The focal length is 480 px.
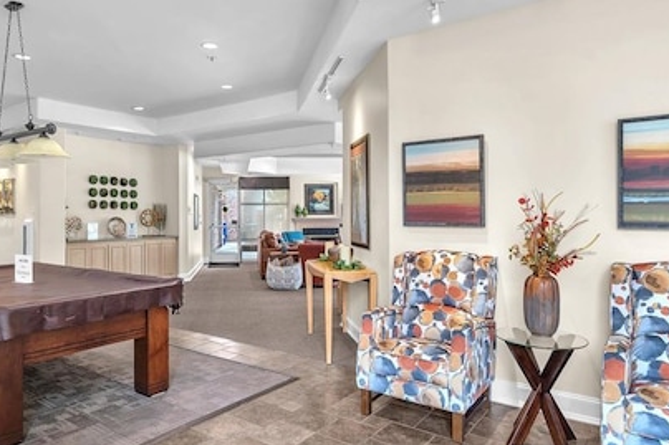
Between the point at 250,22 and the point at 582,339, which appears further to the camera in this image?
the point at 250,22

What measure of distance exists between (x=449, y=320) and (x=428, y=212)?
910mm

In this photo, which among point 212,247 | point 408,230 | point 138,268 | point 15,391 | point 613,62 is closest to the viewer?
point 15,391

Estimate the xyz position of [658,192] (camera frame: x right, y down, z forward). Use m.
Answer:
(1.88, -0.18, 3.02)

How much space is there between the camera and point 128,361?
4150 mm

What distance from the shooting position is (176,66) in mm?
5187

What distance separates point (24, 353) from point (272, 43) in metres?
3.43

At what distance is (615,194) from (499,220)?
711 millimetres

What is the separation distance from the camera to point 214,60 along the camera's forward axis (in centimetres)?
502

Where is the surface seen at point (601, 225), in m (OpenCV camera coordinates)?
(1.67, 0.02, 3.21)

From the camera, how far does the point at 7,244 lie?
292 inches

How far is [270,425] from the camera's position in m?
2.99

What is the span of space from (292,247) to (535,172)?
22.5ft

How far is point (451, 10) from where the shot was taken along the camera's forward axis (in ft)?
11.3

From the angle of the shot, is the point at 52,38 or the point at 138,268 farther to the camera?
the point at 138,268

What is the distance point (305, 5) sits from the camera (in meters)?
3.79

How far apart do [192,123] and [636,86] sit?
6.12 meters

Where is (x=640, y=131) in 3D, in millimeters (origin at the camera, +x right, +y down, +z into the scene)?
(1807, -550, 3055)

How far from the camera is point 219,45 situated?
458 centimetres

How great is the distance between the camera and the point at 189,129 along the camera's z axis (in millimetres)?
7661

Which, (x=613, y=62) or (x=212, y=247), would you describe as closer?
(x=613, y=62)

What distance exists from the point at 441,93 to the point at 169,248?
649 centimetres

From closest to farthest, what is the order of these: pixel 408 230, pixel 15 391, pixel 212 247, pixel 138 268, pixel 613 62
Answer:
pixel 15 391 → pixel 613 62 → pixel 408 230 → pixel 138 268 → pixel 212 247
